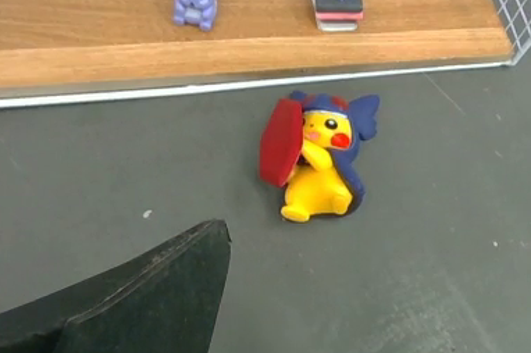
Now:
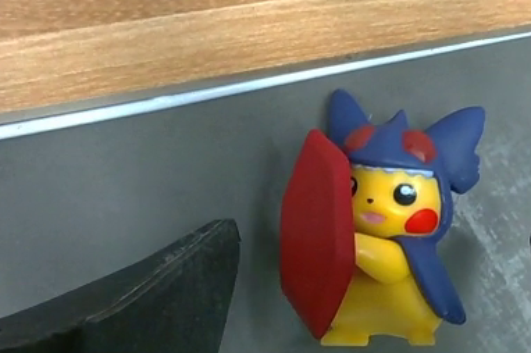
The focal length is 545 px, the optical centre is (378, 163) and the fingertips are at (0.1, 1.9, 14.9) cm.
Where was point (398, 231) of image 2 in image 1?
[327, 144]
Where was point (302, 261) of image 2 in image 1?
[272, 156]
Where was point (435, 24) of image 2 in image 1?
[352, 57]
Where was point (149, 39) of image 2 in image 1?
[189, 51]
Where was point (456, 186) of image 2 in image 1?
[362, 135]
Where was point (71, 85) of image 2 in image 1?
[144, 70]
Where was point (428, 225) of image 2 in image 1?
[344, 143]
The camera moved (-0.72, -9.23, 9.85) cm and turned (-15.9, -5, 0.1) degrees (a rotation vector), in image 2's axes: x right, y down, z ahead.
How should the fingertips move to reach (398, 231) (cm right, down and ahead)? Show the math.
Match in image 1: (327, 144)
Lens distortion: small
With the camera's turn undone = (327, 144) rotated by (15.9, 5, -0.1) degrees = (373, -13)
Disparity in y = -13 − 231 = -244 px
Pixels from centre = -13 − 163 = -176 px
Depth = (focal length × move down − pixels from centre × move ahead) ÷ disparity = (545 × (-9.23) − (-176) × 9.85) ÷ (-244) = (-5030.35 − (-1733.6)) ÷ (-244) = -3296.75 ÷ (-244) = 13.5 cm
Right of the camera = (x − centre x) × depth ÷ focal length = (398 − 378) × 13.5 ÷ 545 = 0.5 cm
Down from the camera = (y − centre y) × depth ÷ focal length = (231 − 163) × 13.5 ÷ 545 = 1.7 cm
From the fingertips = (right, down, depth) − fingertips = (0.5, 1.7, 13.5) − (0.1, 1.9, 14.9) = (0.4, -0.2, -1.4) cm
Between the fingers? maybe
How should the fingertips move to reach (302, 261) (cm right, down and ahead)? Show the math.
Match in image 1: (272, 156)
Lens distortion: small
With the camera's turn undone = (272, 156) rotated by (15.9, 5, -0.1) degrees = (317, 1)
Disparity in y = 1 − 261 = -260 px
Pixels from centre = 1 − 163 = -162 px
Depth = (focal length × move down − pixels from centre × move ahead) ÷ disparity = (545 × (-9.23) − (-162) × 9.85) ÷ (-260) = (-5030.35 − (-1595.7)) ÷ (-260) = -3434.65 ÷ (-260) = 13.2 cm
Right of the camera = (x − centre x) × depth ÷ focal length = (302 − 378) × 13.2 ÷ 545 = -1.8 cm
Down from the camera = (y − centre y) × depth ÷ focal length = (261 − 163) × 13.2 ÷ 545 = 2.4 cm
From the fingertips = (right, down, depth) − fingertips = (-1.8, 2.4, 13.2) − (0.1, 1.9, 14.9) = (-1.9, 0.5, -1.7) cm
Between the fingers? maybe
